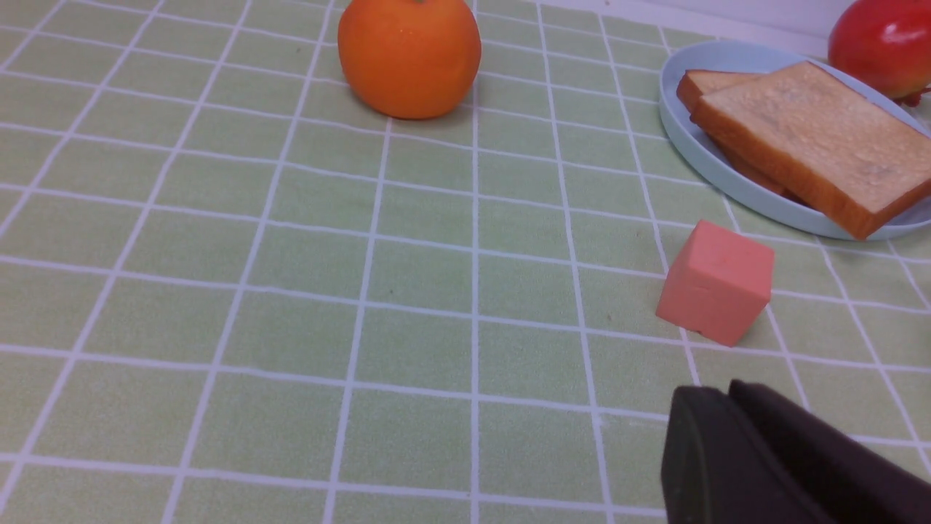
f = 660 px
Tell me the width of the salmon cube in the real world. A rough figure will do. Don't use digits. Forty-two millimetres
